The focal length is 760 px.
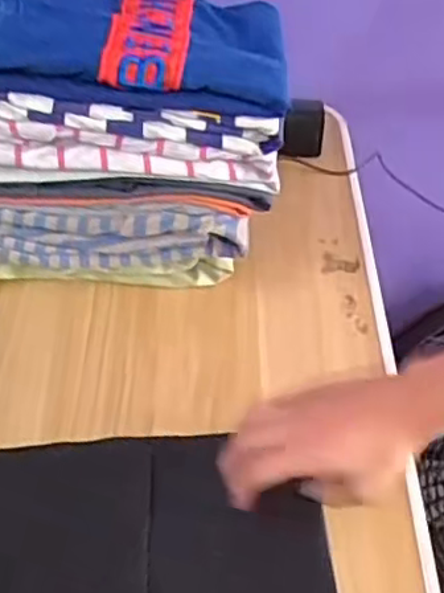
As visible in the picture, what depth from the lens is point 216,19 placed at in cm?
63.8

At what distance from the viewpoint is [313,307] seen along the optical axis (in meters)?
0.640

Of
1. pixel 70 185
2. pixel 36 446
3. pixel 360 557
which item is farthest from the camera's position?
pixel 70 185

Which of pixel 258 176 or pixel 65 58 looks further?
pixel 258 176

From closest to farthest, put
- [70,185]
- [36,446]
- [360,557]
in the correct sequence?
1. [360,557]
2. [36,446]
3. [70,185]

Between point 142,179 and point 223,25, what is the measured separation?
0.155 metres

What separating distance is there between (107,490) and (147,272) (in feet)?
0.652

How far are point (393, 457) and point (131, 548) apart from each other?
0.573 ft

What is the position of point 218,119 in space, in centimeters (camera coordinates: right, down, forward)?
(-0.3, -13.1, 56.6)

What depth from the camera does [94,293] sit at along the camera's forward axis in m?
0.640

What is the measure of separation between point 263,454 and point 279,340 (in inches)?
6.28

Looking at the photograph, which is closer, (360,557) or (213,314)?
(360,557)

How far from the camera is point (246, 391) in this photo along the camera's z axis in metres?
0.594

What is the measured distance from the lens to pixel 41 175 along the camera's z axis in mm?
581

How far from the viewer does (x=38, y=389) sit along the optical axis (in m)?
0.573

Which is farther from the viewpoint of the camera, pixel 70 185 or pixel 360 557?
pixel 70 185

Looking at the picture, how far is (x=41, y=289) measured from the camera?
63.5cm

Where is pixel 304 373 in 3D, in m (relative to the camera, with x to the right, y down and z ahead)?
(0.065, 0.061, 0.608)

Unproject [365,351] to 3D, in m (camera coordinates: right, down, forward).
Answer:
(0.114, 0.043, 0.611)

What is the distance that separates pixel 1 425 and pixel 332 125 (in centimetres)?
46.4

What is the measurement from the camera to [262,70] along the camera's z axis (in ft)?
1.874

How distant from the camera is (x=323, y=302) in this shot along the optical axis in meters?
0.645

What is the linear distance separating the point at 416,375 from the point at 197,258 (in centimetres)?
22.6
